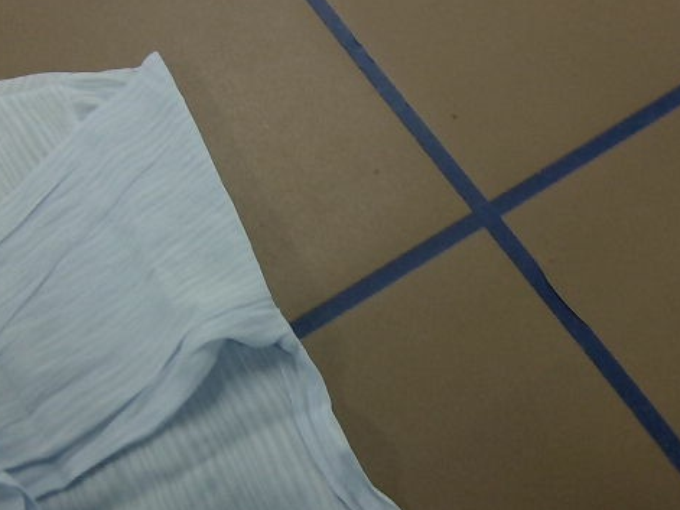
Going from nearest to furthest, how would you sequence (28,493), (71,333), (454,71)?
(28,493), (71,333), (454,71)

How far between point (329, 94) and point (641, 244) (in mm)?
183

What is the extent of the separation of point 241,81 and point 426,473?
0.236m

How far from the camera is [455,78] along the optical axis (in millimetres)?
379

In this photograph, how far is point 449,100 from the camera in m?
0.374

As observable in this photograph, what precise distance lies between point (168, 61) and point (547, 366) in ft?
0.890

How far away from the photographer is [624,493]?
0.290m

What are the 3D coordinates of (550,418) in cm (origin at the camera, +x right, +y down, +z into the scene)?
(9.5, 7.4, 30.4)

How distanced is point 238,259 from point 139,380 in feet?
0.239

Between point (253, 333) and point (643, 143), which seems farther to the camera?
point (643, 143)

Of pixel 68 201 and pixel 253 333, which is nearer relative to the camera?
pixel 253 333

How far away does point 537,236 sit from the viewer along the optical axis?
0.339 metres

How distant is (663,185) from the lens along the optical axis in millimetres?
347

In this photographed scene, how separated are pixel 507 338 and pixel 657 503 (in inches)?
3.63

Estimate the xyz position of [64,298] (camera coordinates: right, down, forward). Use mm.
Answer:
(-138, 22, 332)

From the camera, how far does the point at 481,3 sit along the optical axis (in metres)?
0.400

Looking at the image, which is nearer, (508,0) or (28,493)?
(28,493)

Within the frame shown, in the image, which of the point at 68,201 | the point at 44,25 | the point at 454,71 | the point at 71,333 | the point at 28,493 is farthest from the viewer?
the point at 44,25

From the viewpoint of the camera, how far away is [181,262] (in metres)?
0.327

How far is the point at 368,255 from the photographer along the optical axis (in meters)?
0.338

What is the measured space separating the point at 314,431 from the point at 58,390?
0.122 meters

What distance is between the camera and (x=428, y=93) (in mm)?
376

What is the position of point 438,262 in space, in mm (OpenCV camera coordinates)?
(49, 4, 336)
